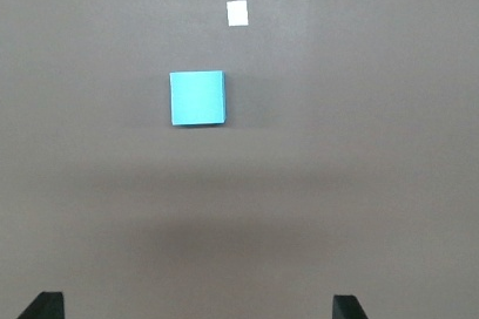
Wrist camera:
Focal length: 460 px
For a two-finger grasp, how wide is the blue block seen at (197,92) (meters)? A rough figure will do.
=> Roughly 0.06 m.
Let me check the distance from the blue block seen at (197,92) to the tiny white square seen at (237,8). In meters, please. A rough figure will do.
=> Roughly 0.12 m.
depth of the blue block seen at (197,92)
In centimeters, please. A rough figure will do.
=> Roughly 53 cm.
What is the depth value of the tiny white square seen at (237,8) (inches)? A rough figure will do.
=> Roughly 22 in.
